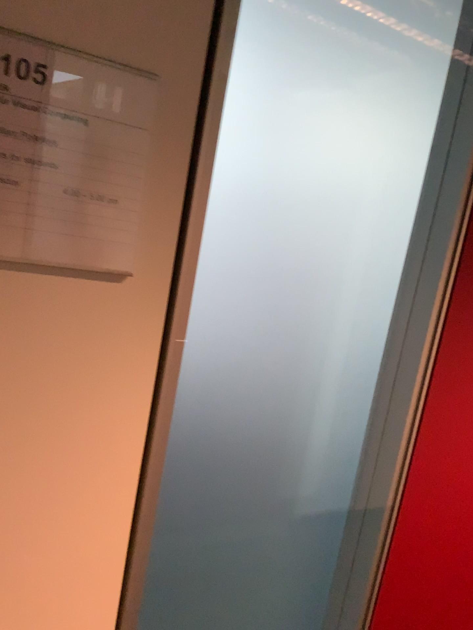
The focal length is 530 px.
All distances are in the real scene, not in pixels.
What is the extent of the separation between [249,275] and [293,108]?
25 cm

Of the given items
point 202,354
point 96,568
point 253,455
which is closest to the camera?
point 96,568

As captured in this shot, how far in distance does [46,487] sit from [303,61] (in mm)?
657

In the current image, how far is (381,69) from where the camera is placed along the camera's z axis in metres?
0.83

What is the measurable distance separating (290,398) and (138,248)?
16.4 inches

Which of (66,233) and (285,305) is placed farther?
(285,305)

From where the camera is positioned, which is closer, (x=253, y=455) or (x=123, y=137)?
(x=123, y=137)

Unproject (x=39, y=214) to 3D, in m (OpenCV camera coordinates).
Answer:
(-0.20, -0.09, 0.53)

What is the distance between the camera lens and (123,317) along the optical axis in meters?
0.60

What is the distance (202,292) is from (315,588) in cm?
65

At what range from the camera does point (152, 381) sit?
647 millimetres

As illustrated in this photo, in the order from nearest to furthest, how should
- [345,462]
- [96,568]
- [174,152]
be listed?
[174,152]
[96,568]
[345,462]

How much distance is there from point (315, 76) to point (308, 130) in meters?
0.08

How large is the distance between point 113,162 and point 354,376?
1.94ft

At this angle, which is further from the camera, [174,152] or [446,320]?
[446,320]

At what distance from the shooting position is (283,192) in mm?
785

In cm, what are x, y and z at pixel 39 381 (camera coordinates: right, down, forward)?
(-21, 8, 57)

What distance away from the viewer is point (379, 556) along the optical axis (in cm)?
92

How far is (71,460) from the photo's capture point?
0.61 meters

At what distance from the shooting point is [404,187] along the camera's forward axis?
90 centimetres

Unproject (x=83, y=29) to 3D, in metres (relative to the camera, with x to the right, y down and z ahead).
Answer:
(-0.15, -0.28, 0.52)

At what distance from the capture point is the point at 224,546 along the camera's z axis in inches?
34.7

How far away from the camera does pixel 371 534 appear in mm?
921
